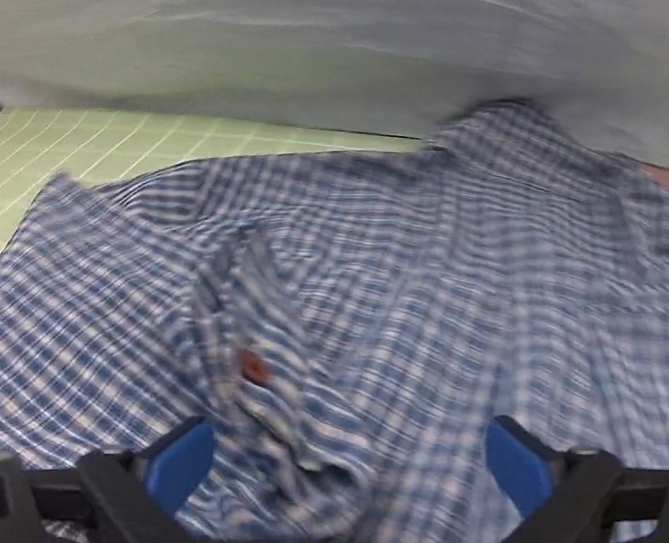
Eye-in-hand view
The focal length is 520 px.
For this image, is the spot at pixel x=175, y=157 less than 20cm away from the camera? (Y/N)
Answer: N
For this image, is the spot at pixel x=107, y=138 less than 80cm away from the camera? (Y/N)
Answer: Y
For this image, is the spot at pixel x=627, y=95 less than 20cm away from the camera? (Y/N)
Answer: N
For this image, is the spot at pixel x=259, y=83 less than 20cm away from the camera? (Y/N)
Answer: N
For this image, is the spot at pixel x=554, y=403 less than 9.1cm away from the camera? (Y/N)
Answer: N
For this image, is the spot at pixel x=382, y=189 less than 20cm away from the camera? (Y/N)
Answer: N
